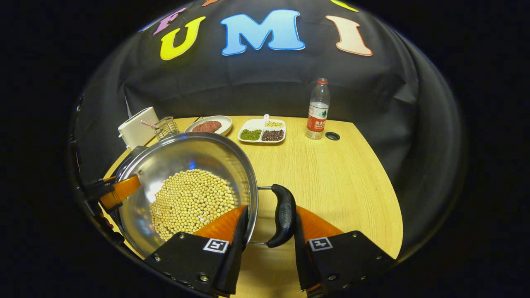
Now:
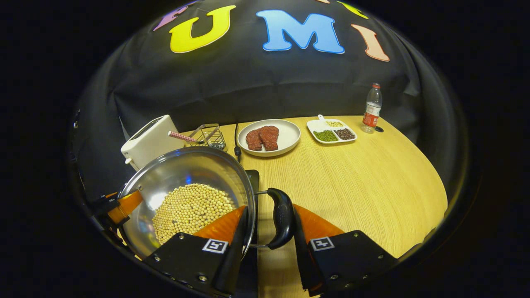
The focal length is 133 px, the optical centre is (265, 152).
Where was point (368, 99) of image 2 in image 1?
[312, 98]
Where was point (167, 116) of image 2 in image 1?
[151, 108]
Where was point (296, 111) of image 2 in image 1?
[250, 110]
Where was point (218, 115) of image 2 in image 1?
[189, 109]
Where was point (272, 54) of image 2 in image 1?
[230, 58]
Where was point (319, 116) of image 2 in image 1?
[265, 115]
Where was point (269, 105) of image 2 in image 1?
[225, 103]
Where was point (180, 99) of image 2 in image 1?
[166, 95]
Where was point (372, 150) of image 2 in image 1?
[294, 156]
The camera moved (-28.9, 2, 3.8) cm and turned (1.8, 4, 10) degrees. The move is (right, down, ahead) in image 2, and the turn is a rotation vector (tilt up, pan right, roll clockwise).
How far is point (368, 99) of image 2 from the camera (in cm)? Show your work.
Same point in image 1: (312, 98)
Lens distortion: too large to triangulate
Depth ≈ 34.0 cm
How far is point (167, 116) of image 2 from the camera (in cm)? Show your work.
Same point in image 1: (151, 108)
Lens distortion: too large to triangulate
Depth ≈ 36.7 cm
